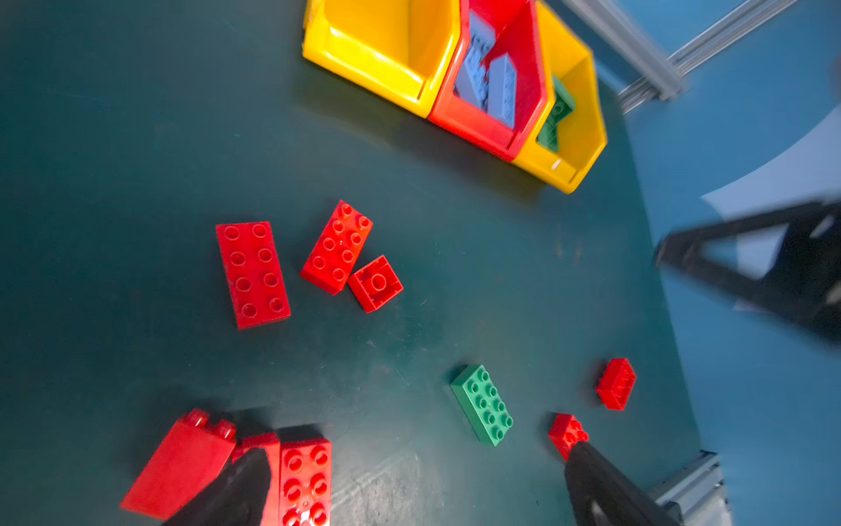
Q: On the screen, to get to the red bricks, which vertical direction does the yellow bin located at x=588, y=150 need to take?
A: down
Q: Would the red bricks have to shift to the right or to the left to be centred horizontally in the shot?
A: right
Q: The red bricks is staying where it is; to get the yellow bin located at x=588, y=150 there, must it go farther from the camera or closer to it?
A: closer
Q: In terms of horizontal position, does the yellow bin located at x=588, y=150 sit left of the gripper?
A: no
